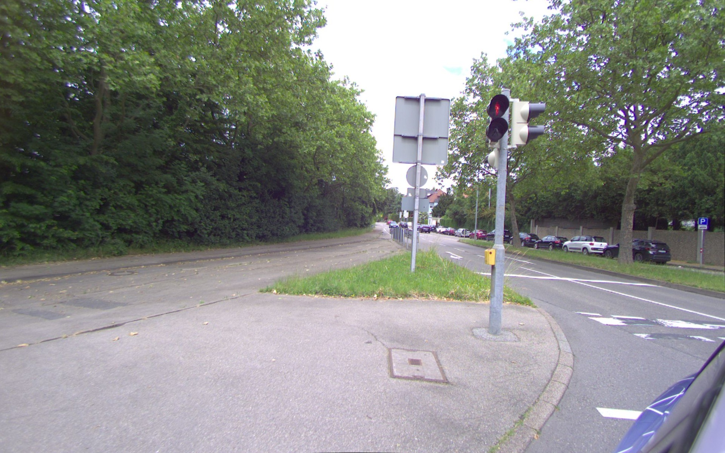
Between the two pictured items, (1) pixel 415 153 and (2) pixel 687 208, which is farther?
(2) pixel 687 208

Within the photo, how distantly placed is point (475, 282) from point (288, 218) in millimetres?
17376

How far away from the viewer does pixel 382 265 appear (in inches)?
414

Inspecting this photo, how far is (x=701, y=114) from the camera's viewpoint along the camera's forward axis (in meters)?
15.2

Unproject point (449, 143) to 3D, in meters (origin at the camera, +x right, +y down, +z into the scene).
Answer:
(2.48, -2.04, 10.11)

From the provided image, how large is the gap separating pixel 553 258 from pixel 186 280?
57.2 ft

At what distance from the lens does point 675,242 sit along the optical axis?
88.5 feet

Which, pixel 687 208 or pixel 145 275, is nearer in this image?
pixel 145 275

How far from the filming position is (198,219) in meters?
17.0

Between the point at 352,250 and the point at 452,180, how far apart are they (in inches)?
538

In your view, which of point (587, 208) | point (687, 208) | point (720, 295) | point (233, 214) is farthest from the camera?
point (587, 208)

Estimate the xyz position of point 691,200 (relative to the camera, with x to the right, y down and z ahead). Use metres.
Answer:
(22.86, -1.45, 25.66)

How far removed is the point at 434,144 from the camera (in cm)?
1015

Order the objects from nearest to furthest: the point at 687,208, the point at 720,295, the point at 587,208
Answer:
the point at 720,295
the point at 687,208
the point at 587,208

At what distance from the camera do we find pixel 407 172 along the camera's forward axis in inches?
396

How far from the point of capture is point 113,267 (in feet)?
38.2

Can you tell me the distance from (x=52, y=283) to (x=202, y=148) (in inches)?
433

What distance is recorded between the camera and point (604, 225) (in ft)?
114

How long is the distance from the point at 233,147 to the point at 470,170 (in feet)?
55.8

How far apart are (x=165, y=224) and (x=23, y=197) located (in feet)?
15.0

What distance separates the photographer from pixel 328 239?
27.4 m

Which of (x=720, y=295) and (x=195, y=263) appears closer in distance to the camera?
(x=720, y=295)

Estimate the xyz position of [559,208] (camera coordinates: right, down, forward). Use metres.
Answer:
(21.78, -1.42, 40.53)
